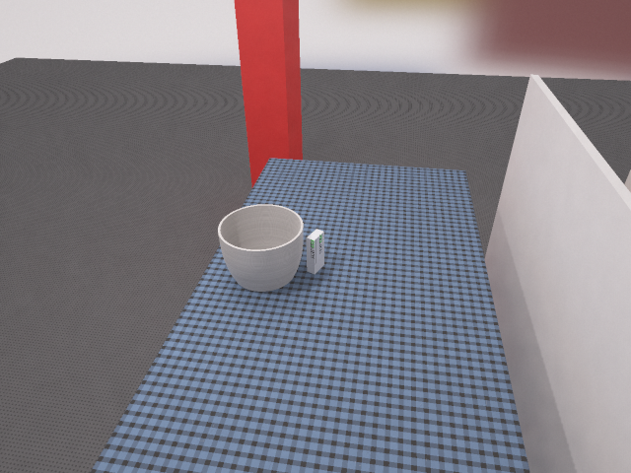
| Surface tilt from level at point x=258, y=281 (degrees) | 76 |
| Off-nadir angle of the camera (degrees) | 55 |
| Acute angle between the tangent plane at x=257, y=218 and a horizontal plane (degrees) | 88 |
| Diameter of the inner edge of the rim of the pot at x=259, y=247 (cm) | 17.1 |
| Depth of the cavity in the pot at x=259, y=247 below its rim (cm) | 12.1 |
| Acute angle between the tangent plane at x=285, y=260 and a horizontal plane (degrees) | 86 |
